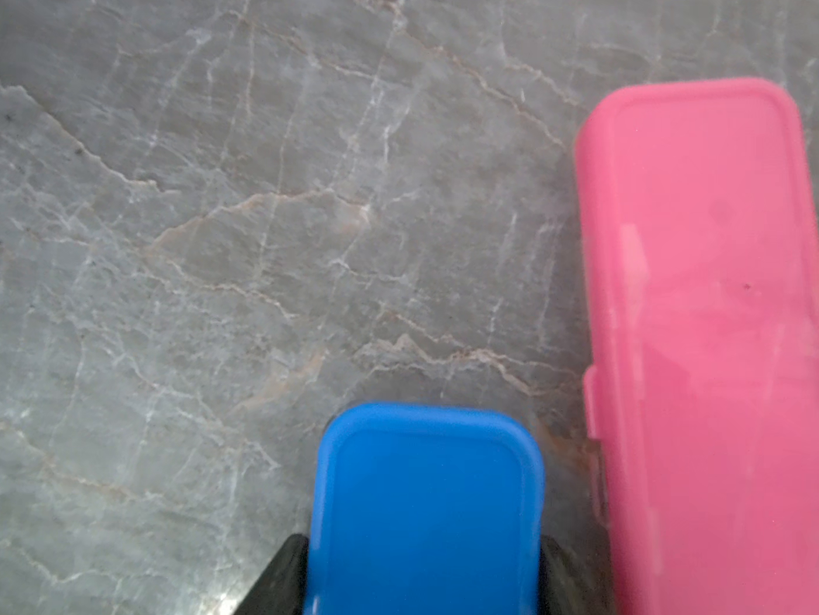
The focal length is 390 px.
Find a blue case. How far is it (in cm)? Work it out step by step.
Position in the image: (429, 480)
Edges: (310, 544), (538, 556)
Apparent span = sqrt((538 - 310)^2 + (556 - 544)^2) = 228 px
Physical span ≈ 4.6 cm
Depth = focal length * physical span / apparent span = 390 * 4.6 / 228 = 7.9 cm
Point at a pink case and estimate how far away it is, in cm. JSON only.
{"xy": [714, 378], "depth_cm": 8.1}
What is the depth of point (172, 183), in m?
0.107
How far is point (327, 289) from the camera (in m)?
0.103
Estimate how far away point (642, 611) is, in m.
0.076
